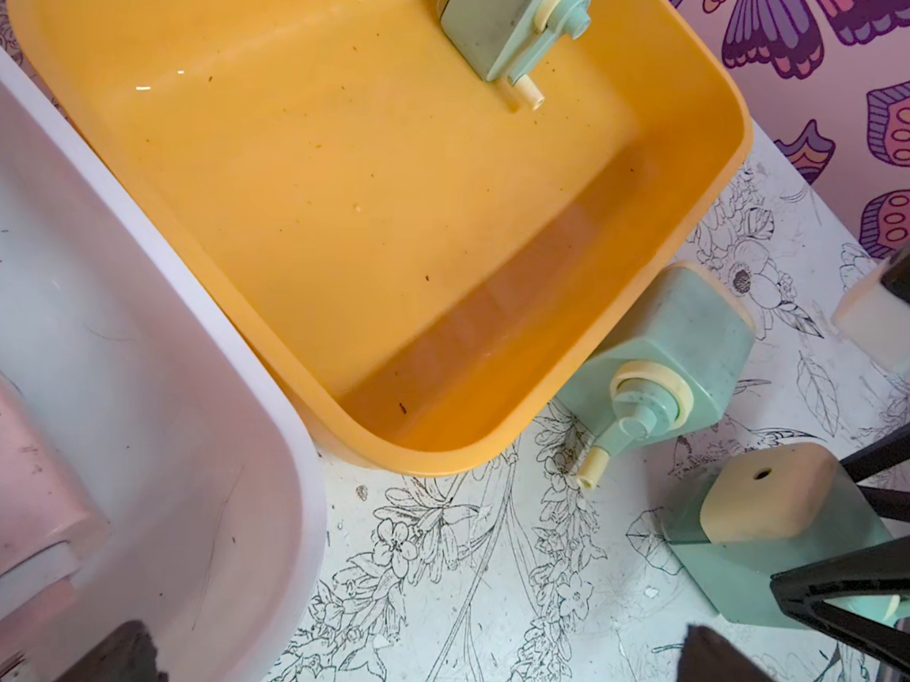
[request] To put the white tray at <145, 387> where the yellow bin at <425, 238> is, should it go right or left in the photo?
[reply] right
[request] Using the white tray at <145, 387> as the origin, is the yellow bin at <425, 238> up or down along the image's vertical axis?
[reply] up
